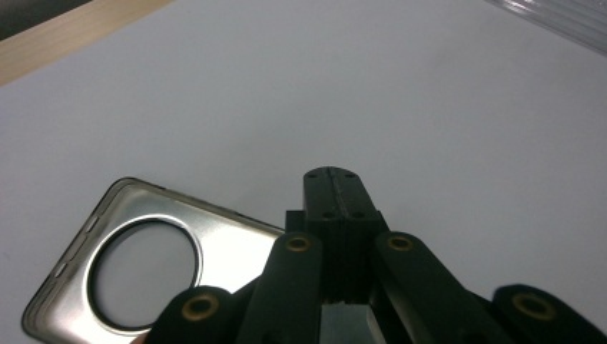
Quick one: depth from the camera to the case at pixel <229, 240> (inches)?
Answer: Approximately 6.3 in
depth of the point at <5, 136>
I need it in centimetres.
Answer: Approximately 19.8 cm
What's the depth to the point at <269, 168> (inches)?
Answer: Approximately 7.1 in
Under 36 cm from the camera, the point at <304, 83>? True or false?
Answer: True
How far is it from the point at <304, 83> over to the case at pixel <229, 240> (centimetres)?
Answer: Approximately 11.5 cm
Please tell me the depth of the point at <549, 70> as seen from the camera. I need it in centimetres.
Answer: Approximately 21.1 cm
